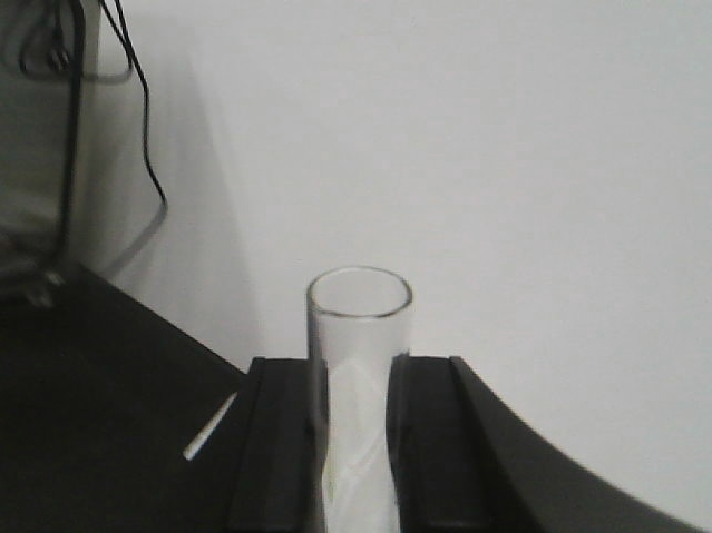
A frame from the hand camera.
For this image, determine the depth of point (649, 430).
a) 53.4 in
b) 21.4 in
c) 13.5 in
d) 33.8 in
b)
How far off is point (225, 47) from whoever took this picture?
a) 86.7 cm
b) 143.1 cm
a)
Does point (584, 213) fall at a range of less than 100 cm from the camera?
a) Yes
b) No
a)
